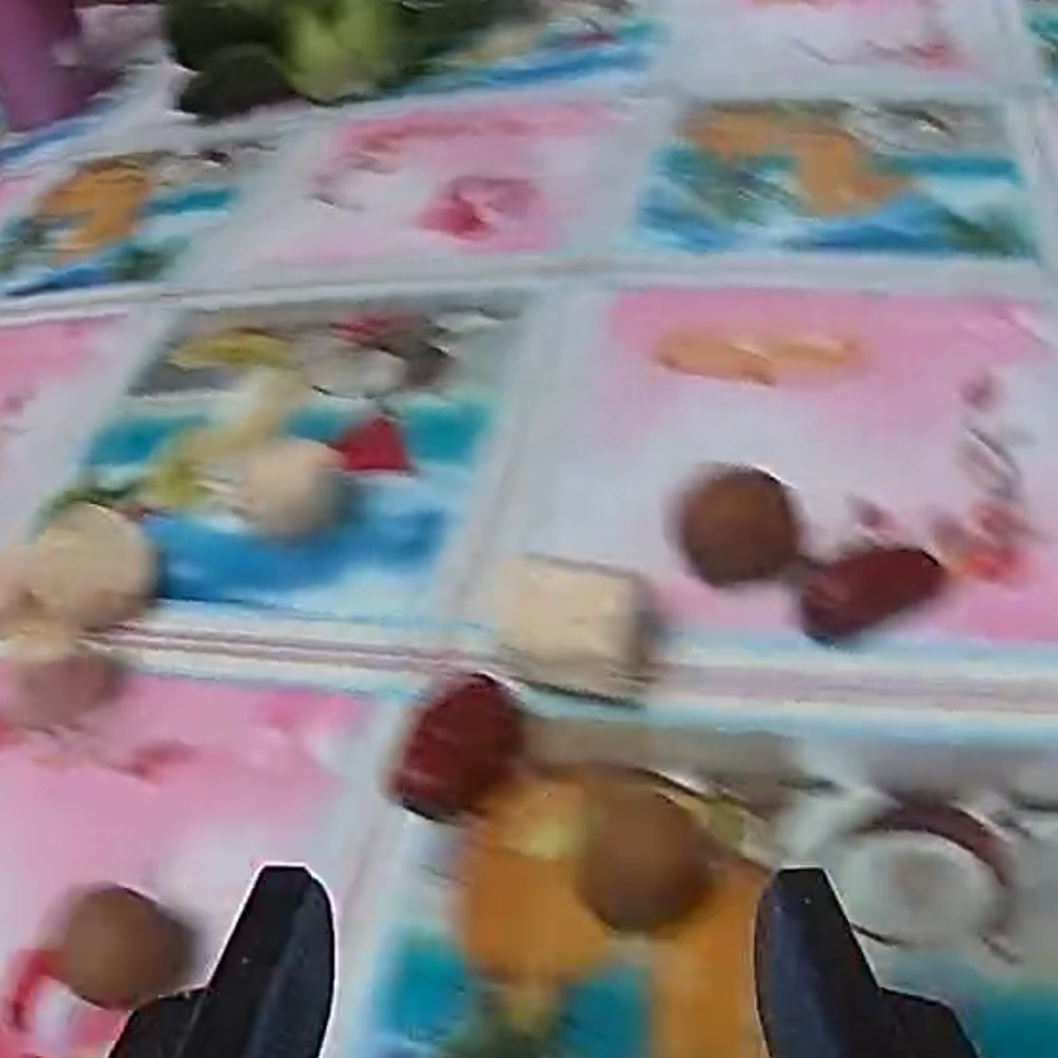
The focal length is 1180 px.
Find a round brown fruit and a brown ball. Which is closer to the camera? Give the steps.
Round brown fruit: pixel (126, 950), depth: about 18.4 cm
Brown ball: pixel (741, 518), depth: about 23.0 cm
Comparison: 18.4 < 23.0
Closer: round brown fruit
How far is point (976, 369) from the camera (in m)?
0.279
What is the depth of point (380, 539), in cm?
27.2
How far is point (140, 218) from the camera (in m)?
0.438
